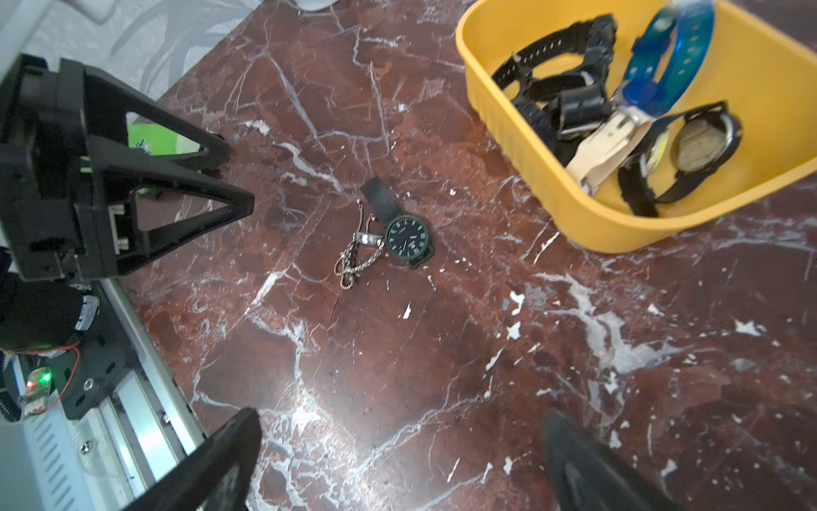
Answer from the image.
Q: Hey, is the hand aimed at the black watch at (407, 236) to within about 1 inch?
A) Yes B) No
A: A
